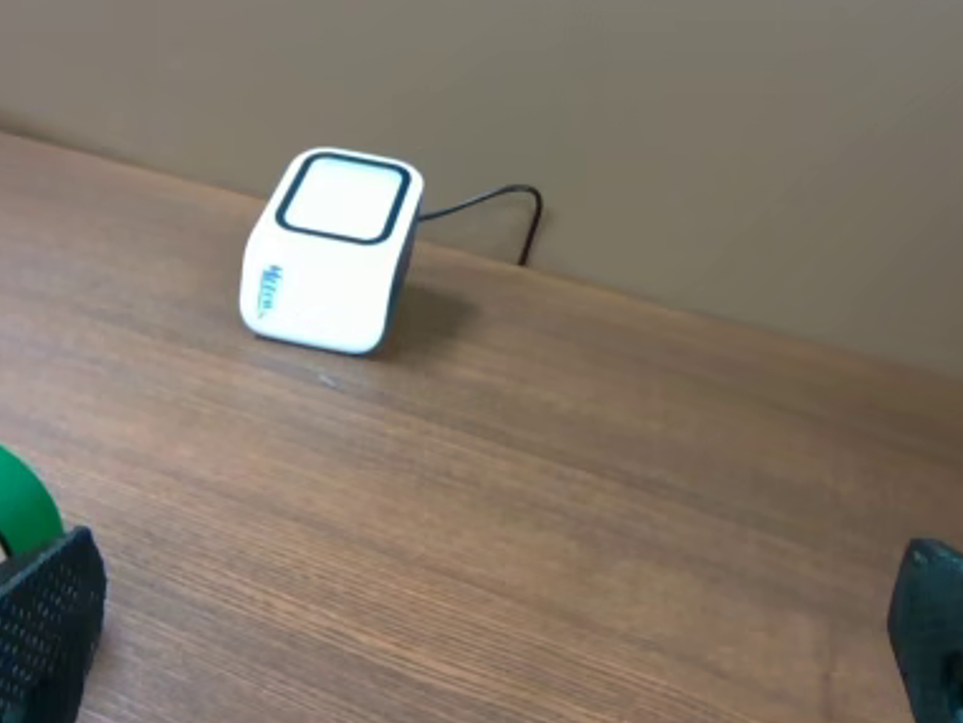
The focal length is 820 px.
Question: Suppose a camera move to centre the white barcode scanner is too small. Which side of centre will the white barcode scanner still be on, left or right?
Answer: Left

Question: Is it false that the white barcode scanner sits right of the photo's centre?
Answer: Yes

